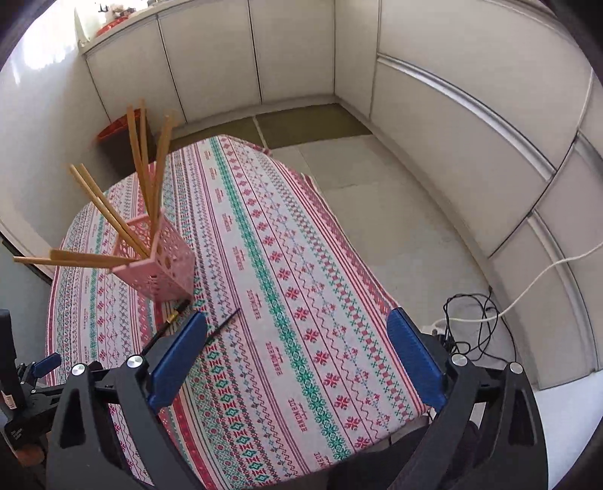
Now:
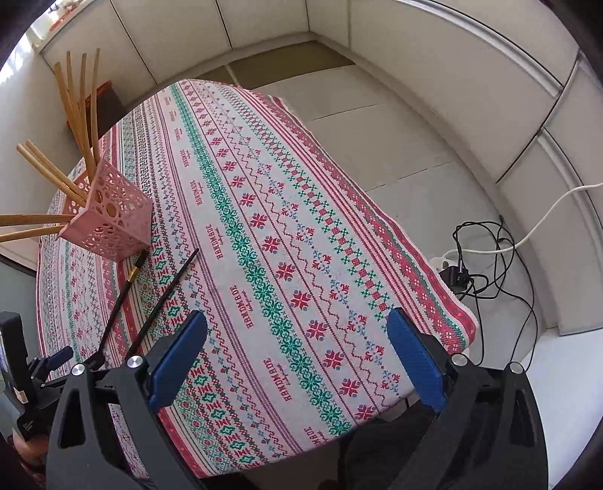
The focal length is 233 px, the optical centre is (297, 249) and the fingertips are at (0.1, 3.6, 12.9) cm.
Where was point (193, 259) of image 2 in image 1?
[234, 316]
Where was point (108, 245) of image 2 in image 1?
[155, 288]
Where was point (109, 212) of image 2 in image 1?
[166, 264]
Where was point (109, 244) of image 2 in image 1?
[156, 288]
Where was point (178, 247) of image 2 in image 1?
[220, 303]
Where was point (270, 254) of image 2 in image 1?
[300, 321]
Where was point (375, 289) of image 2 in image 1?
[377, 353]
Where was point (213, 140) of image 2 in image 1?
[254, 212]
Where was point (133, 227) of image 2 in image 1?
[182, 279]
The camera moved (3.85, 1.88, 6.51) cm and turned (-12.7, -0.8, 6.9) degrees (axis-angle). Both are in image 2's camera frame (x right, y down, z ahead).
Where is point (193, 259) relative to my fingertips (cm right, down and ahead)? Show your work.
Match in image 1: (234, 316)
Lens distortion: too large to triangulate
Depth by eye ~ 21.9 cm
Right of the camera ~ -10.5 cm
Down from the camera ~ 1.0 cm
From the fingertips = (right, down, depth) - fingertips = (-10.5, 1.0, 21.9) - (0.1, 3.6, 12.9) = (-10.6, -2.6, 9.0) cm
Would closing now pinch that exact spot? no
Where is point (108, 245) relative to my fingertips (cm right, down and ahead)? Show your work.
Match in image 1: (155, 288)
Lens distortion: too large to triangulate
Depth by eye ~ 19.4 cm
Right of the camera ~ -20.9 cm
Down from the camera ~ -0.4 cm
From the fingertips = (right, down, depth) - fingertips = (-20.9, -0.4, 19.4) - (0.1, 3.6, 12.9) = (-21.0, -4.0, 6.5) cm
Would closing now pinch that exact spot? no
